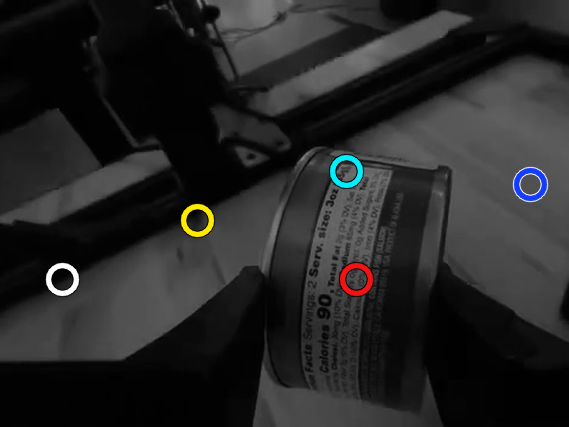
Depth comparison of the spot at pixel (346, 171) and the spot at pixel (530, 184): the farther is the spot at pixel (530, 184).
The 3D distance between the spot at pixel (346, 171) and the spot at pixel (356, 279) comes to 3.1 cm.
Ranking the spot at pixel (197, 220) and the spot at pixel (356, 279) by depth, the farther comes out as the spot at pixel (197, 220).
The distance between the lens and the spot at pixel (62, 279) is 36.6 cm.
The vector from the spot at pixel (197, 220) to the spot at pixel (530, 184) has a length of 28.3 cm.
